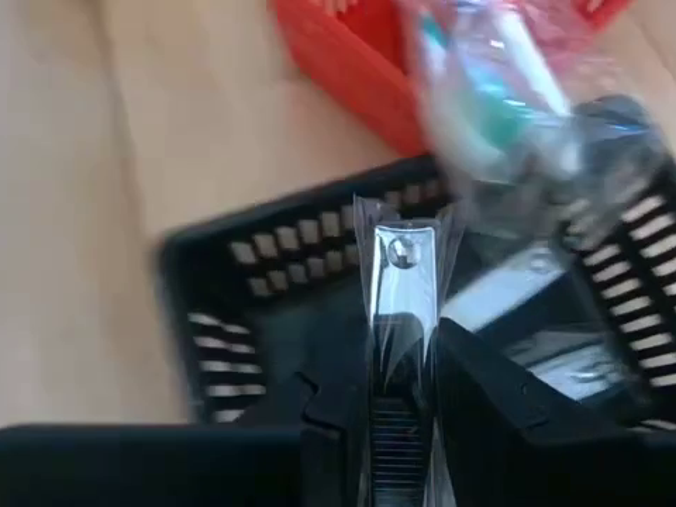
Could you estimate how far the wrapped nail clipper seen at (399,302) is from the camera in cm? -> 11 cm
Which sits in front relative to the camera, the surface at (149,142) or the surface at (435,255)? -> the surface at (435,255)
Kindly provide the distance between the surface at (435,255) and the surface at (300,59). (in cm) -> 13 cm
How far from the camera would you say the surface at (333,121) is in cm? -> 20 cm
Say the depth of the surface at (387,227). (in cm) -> 12 cm
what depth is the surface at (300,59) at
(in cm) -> 20 cm
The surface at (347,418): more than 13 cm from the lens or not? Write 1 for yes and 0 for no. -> 0
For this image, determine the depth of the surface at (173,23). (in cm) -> 22 cm
